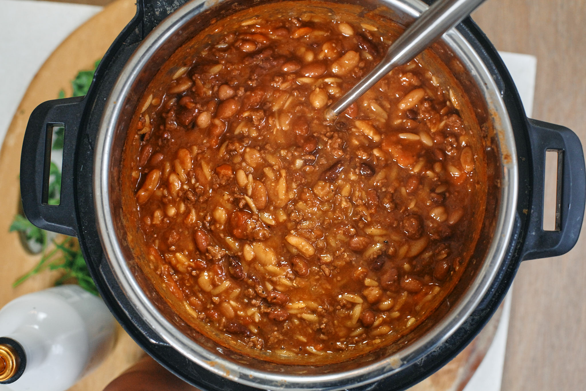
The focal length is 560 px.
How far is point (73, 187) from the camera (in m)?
0.288
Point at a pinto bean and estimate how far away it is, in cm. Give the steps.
Pixel: (148, 186)
Endpoints: (138, 204), (158, 169)
Span in pixels = √((158 - 138)² + (204 - 169)²) = 40 px
Physical span ≈ 2.2 cm
Depth = focal length · physical span / span in pixels = 560 · 2.2 / 40 = 30.8 cm
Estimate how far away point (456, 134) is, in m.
0.315
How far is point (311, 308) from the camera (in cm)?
31.8
